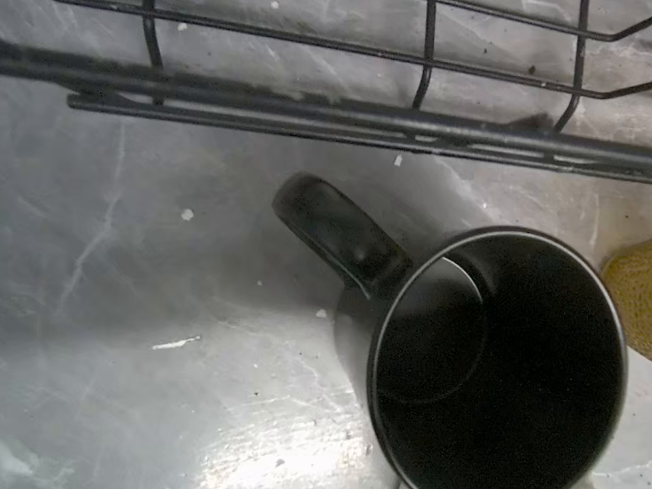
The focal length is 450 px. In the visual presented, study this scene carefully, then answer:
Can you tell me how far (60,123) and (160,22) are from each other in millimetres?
55

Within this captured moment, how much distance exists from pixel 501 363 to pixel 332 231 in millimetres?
110

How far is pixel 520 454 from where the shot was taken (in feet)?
0.458

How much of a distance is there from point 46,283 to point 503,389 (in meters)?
0.191

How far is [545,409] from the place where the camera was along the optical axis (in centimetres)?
14.7

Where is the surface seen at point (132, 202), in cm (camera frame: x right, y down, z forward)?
(-7.7, -1.5, 20.5)

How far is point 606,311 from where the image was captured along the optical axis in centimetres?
12.1

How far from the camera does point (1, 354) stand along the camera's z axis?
201 mm

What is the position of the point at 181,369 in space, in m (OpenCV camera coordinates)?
(-0.060, 0.051, 0.205)

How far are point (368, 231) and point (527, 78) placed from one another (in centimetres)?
12.3

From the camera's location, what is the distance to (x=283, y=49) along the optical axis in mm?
208

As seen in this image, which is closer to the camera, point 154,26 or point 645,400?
point 154,26

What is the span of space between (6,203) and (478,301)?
0.657 feet

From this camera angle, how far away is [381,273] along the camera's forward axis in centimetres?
13.0

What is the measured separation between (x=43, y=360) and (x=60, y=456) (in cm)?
3.8

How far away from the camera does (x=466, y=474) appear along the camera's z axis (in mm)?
136

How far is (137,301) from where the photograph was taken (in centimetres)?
20.4

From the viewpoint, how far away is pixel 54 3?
8.00 inches

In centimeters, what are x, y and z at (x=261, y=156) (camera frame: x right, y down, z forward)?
(-2.6, -3.5, 20.8)
